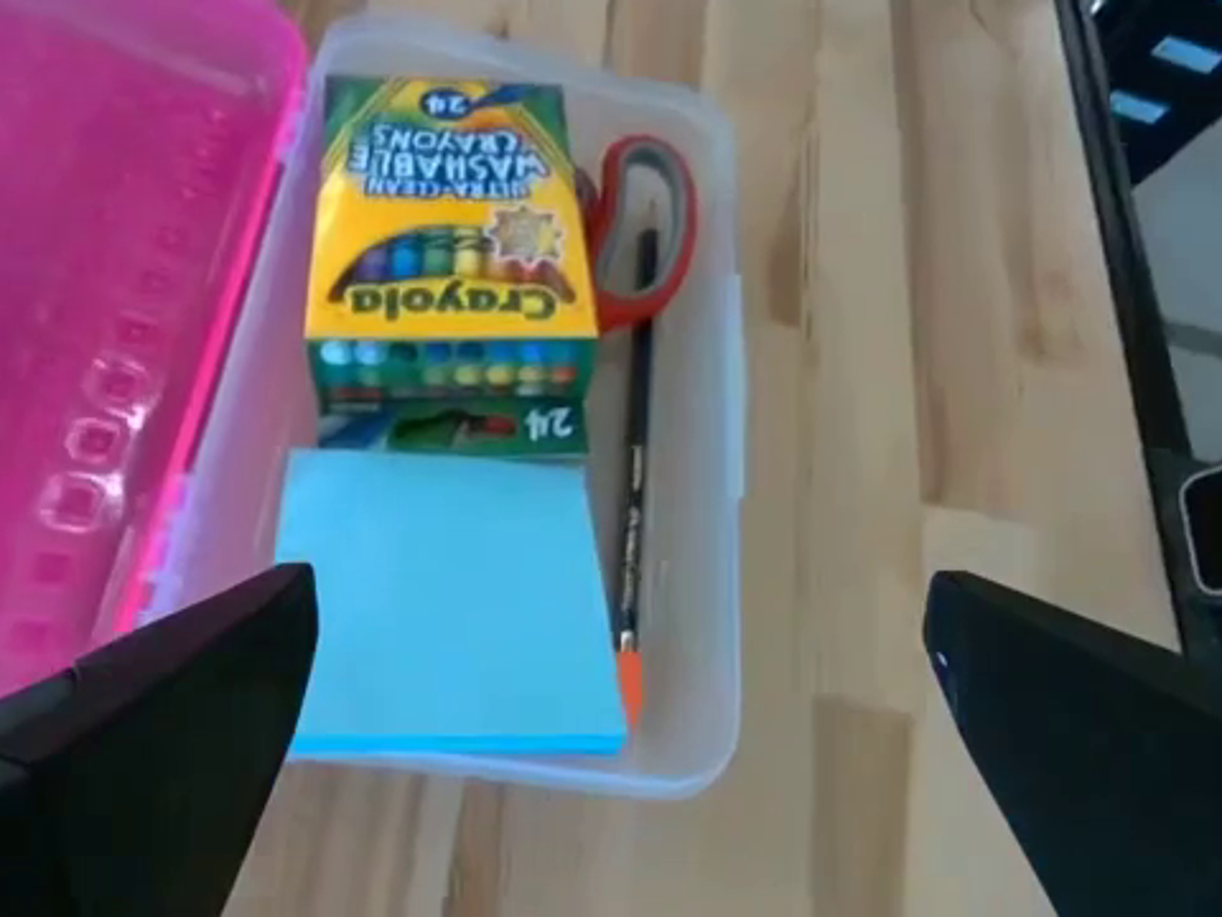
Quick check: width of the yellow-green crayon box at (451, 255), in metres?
approximately 0.070 m
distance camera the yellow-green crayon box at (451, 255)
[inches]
approximately 8.2 in
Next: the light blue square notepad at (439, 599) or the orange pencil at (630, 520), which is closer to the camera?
the light blue square notepad
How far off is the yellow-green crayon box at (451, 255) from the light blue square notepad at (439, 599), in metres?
approximately 0.086 m
